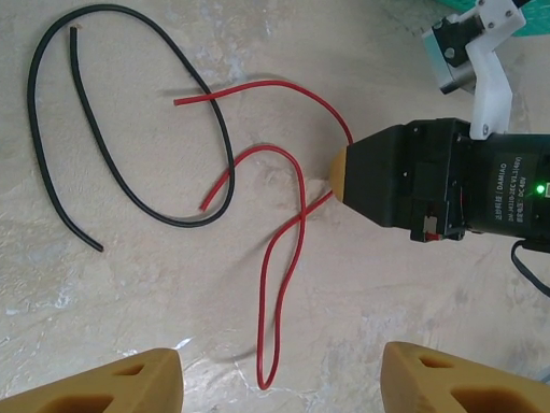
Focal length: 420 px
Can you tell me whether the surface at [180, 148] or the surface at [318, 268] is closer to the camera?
the surface at [180, 148]

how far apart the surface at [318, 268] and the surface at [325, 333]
around 4.8 centimetres

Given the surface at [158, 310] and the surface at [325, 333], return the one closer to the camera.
the surface at [158, 310]

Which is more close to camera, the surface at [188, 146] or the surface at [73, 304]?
the surface at [73, 304]

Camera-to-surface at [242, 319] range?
around 26.1 centimetres

